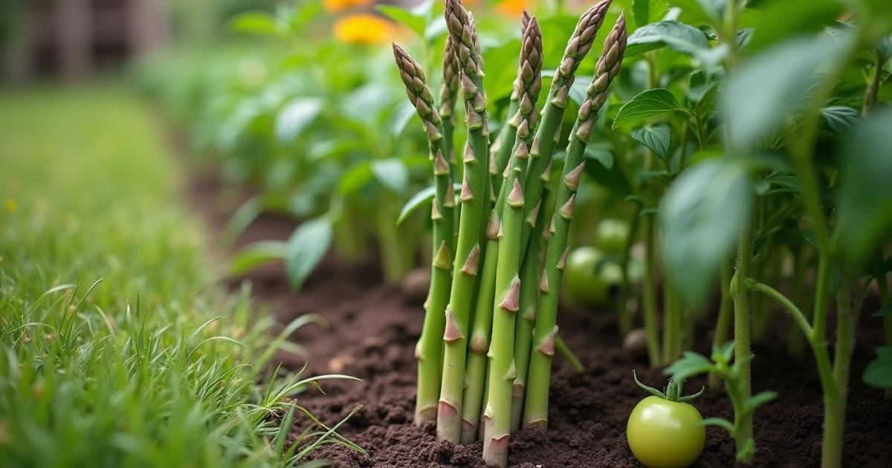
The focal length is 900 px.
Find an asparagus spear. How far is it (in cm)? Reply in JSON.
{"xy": [490, 264], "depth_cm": 48.0}
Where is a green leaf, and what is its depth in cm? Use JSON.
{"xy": [703, 223], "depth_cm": 33.6}
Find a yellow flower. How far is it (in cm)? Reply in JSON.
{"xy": [362, 30], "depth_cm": 92.7}
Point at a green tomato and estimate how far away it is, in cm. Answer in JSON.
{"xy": [590, 276], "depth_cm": 67.8}
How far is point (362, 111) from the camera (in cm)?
74.2
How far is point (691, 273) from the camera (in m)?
0.331
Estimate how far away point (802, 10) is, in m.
0.344
